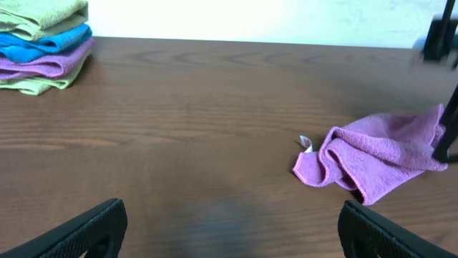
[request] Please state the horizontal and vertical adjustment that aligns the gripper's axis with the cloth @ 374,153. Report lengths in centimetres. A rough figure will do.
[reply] Right: 19 cm, then down: 9 cm.
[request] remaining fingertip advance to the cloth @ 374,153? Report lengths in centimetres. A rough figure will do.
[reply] Roughly 19 cm.
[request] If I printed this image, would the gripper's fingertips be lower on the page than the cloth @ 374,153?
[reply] Yes.
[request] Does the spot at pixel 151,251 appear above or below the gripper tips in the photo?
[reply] Below.
